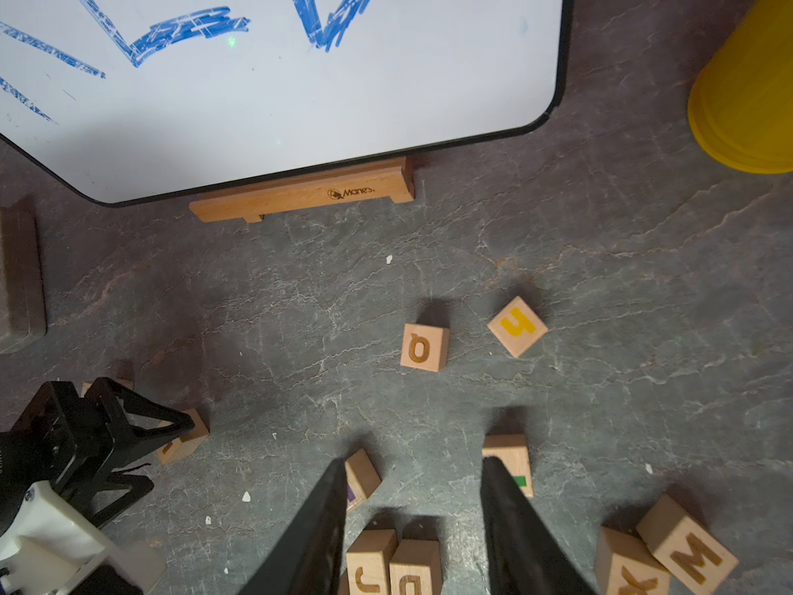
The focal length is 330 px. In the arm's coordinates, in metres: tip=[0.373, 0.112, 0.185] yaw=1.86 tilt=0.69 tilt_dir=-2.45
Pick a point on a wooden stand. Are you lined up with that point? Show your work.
Wooden stand: pixel (301, 193)
Where the gripper would land if it went straight down: (481, 399)
Offset right in the picture ≈ -0.125 m
Offset up in the picture ≈ 0.145 m
Picture right, in the arm's axes = (cos(yaw), sin(yaw)) = (cos(1.86), sin(1.86)) = (-0.285, 0.958)
Picture up, in the arm's axes = (-sin(yaw), cos(yaw)) = (-0.958, -0.285)
Move = offset right · picture right + offset up · picture up = -0.125 · (-0.285, 0.958) + 0.145 · (-0.958, -0.285) = (-0.103, -0.161) m
Target = tip + move = (0.373, 0.112) + (-0.103, -0.161) = (0.270, -0.049) m
Length of the move = √((-0.103)² + (-0.161)²) = 0.191 m
Lined up (within 0.02 m)? 0.191 ≥ 0.02, so no
